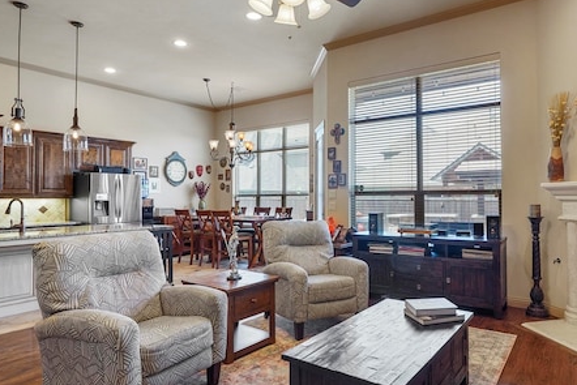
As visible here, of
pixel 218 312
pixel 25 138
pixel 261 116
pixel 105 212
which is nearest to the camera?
pixel 218 312

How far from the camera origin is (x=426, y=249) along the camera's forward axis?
4.15 meters

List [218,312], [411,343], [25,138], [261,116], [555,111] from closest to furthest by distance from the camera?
[411,343], [218,312], [555,111], [25,138], [261,116]

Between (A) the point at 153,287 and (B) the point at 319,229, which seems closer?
(A) the point at 153,287

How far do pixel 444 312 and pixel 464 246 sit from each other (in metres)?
1.82

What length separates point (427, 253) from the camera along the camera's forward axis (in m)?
4.13

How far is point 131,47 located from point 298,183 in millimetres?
3982

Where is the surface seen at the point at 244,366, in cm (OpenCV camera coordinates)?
(-31, 129, 290)

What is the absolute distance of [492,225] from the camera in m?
3.77

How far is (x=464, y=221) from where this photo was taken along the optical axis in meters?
4.36

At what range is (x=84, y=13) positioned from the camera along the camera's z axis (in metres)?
4.81

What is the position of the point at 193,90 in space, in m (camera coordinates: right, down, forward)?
(-1.87, -2.08, 8.04)

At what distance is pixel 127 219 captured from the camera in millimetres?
7134

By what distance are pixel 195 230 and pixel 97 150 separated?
2.20 metres

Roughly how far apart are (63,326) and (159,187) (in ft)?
21.5

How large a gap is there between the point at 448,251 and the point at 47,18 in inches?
216

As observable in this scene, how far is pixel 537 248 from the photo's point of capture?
3591 millimetres

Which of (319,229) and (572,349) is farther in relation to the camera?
(319,229)

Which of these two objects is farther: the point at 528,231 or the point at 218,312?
the point at 528,231

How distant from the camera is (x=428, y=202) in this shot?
4650 mm

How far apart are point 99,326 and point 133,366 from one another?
0.26 metres

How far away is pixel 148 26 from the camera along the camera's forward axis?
5.11m

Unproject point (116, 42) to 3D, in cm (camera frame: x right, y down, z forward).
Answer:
(-236, -210, 566)
